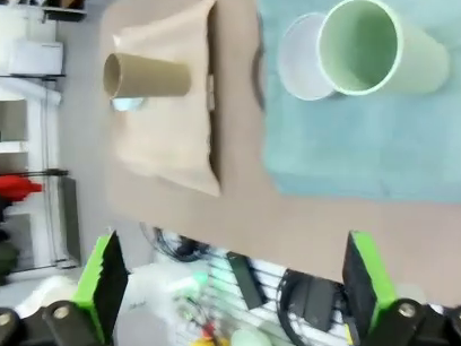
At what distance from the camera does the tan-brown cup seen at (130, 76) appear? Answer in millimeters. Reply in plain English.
The z-distance from the camera to the tan-brown cup seen at (130, 76) is 706 mm.

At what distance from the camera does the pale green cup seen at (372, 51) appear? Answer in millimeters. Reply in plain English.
The z-distance from the camera to the pale green cup seen at (372, 51) is 408 mm.

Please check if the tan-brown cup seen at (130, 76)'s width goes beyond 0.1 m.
No.

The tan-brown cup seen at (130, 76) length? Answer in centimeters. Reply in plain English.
The estimate for the length of the tan-brown cup seen at (130, 76) is 16.8 cm.

